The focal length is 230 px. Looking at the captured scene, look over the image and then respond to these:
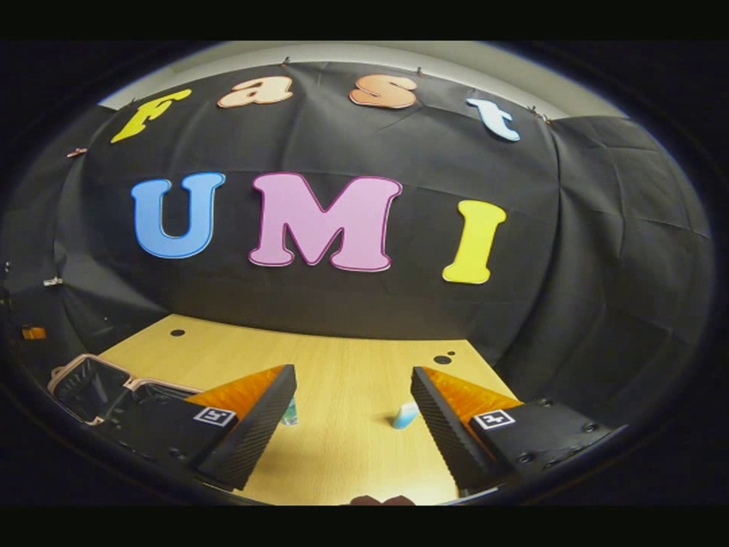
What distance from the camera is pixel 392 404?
17.54 inches

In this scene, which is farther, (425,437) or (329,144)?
(329,144)

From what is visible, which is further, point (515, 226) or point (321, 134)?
point (515, 226)

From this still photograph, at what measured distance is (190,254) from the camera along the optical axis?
1.785 feet

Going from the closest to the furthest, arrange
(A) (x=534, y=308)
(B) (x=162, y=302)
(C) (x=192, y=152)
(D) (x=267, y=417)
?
(D) (x=267, y=417) < (C) (x=192, y=152) < (B) (x=162, y=302) < (A) (x=534, y=308)

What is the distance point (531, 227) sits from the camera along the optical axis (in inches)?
23.73

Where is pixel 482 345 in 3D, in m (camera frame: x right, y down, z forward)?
(0.464, 0.302, 0.759)

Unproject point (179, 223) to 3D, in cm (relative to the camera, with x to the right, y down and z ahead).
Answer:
(-55.7, -19.2, 50.3)

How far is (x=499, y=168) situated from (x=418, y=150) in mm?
276

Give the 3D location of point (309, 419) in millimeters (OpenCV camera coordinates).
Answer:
(-110, 340, 370)

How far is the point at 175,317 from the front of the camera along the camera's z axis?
0.65 m

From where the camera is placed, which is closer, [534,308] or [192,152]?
[192,152]

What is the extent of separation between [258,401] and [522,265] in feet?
2.74

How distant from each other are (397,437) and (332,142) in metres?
0.78

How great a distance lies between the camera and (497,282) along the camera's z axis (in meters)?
0.67

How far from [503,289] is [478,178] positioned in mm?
419

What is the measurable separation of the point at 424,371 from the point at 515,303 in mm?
774

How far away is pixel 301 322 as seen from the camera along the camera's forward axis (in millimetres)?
669

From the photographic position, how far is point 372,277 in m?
0.63

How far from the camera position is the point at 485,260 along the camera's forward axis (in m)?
0.64

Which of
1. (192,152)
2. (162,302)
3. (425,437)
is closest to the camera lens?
(425,437)

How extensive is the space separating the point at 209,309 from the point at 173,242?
0.29m

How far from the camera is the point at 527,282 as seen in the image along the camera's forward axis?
2.220 ft
